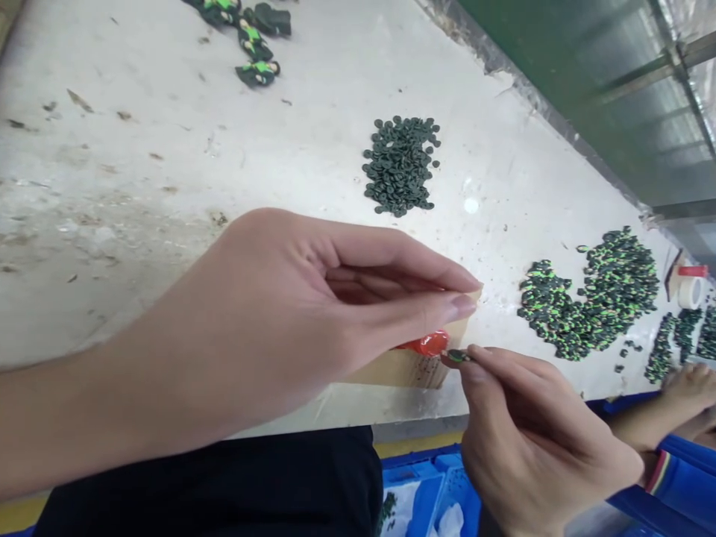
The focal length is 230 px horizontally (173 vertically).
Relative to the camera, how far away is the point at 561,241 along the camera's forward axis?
1.000 ft

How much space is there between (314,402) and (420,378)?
9.2 centimetres

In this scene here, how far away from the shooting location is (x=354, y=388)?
170mm

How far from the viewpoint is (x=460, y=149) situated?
207mm

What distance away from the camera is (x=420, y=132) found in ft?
0.592

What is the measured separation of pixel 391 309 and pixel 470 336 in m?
0.190

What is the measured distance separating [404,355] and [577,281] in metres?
0.307

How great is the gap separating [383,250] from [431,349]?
12.1 cm

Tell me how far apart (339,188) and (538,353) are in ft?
1.111

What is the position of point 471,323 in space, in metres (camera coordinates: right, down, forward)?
(0.107, 0.069, 0.227)

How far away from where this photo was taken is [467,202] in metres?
0.217

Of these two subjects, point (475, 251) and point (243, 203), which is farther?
point (475, 251)

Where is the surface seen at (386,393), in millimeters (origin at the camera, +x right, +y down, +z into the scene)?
(22, 131, 184)

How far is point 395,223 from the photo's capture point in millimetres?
181

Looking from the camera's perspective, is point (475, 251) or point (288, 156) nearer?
point (288, 156)

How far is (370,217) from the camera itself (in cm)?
17.0

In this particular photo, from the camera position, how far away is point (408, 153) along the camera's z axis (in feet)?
0.544

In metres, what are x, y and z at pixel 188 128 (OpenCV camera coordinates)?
(-0.084, -0.092, 0.112)

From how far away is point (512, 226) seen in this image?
0.825 ft

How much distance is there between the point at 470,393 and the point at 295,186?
19.6 cm
